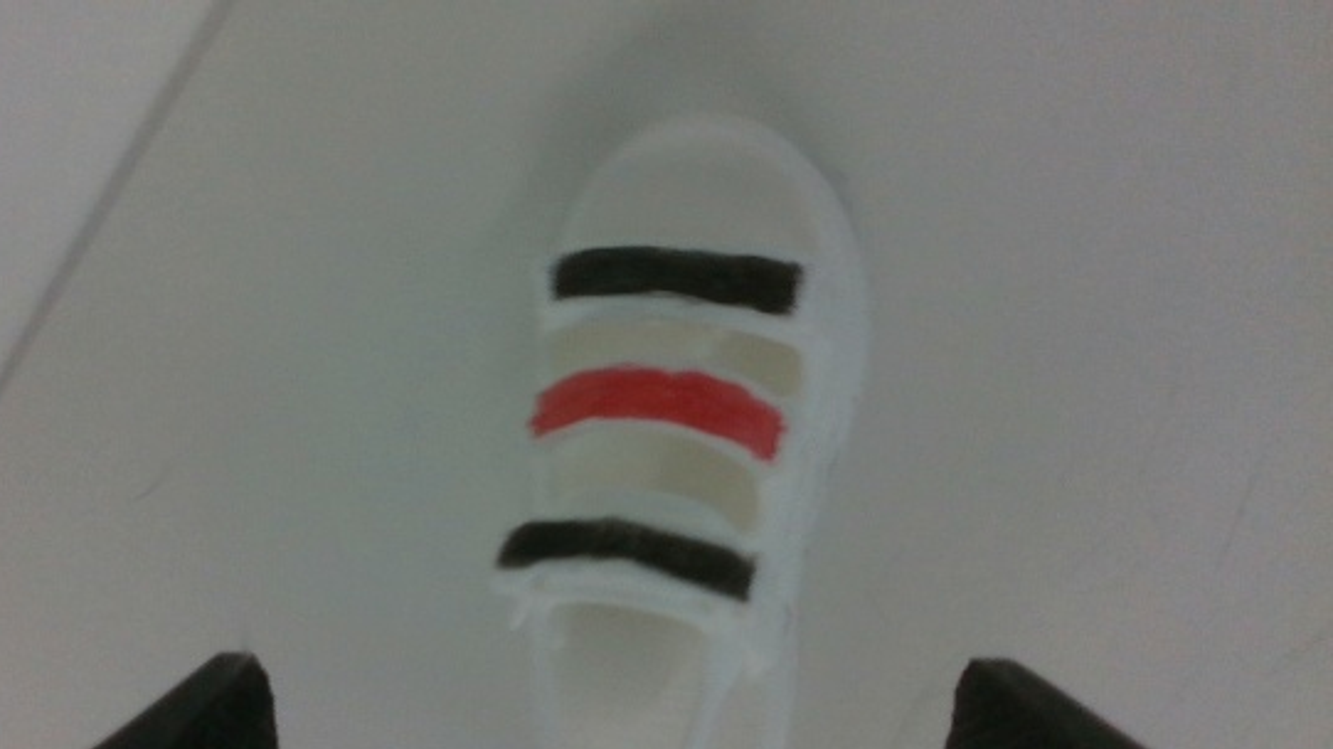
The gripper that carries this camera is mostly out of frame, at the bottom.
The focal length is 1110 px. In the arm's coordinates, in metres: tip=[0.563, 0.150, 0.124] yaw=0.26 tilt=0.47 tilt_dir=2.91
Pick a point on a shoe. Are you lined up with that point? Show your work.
Shoe: pixel (700, 282)
Spot straight below the gripper: (738, 606)
Gap right in the picture: about -0.013 m
Gap up in the picture: about 0.049 m
Picture right, in the arm's axes = (cos(yaw), sin(yaw)) = (cos(0.26), sin(0.26)) = (0.966, 0.257)
Picture up, in the arm's axes = (-sin(yaw), cos(yaw)) = (-0.257, 0.966)
Move = gap right * picture right + gap up * picture up = -0.013 * (0.966, 0.257) + 0.049 * (-0.257, 0.966) = (-0.025, 0.044) m
New position = tip + move = (0.563, 0.150) + (-0.025, 0.044) = (0.538, 0.194) m
Distance to move = sqrt((-0.025)^2 + 0.044^2) = 0.051 m
Lined up (within 0.02 m)? 0.051 >= 0.02, so no
